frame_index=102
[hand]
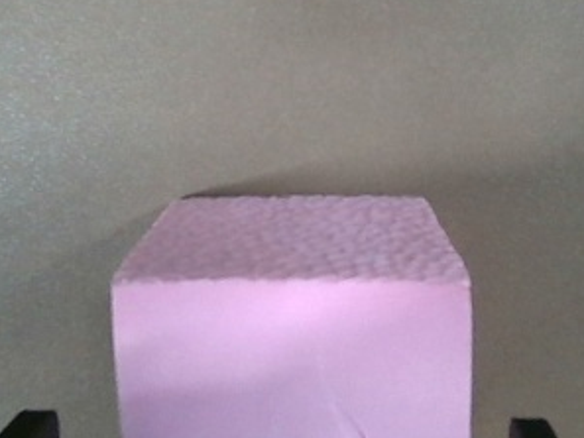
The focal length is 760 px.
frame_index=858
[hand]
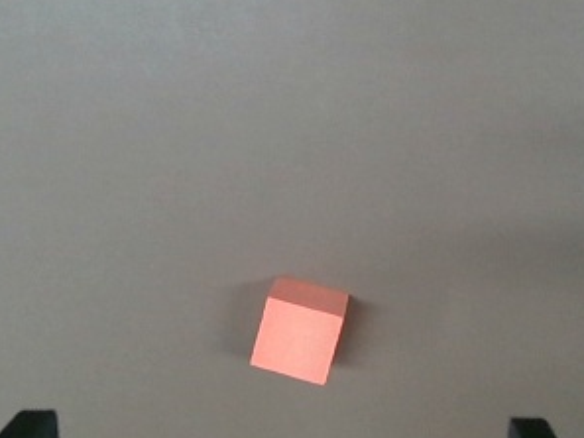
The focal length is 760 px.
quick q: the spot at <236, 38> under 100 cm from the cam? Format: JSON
{"value": true}

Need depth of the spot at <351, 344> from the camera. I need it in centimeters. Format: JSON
{"value_cm": 66.5}

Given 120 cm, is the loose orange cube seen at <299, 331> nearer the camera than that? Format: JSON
{"value": true}

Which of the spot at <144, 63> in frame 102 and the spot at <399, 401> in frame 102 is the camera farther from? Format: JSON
{"value": "spot at <144, 63> in frame 102"}

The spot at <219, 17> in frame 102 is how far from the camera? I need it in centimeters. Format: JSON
{"value_cm": 17.3}

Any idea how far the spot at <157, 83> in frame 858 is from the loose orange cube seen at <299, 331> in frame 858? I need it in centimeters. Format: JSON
{"value_cm": 23.4}

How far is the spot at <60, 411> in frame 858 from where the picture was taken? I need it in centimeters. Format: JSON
{"value_cm": 71.8}

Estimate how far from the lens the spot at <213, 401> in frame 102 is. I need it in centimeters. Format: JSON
{"value_cm": 13.1}

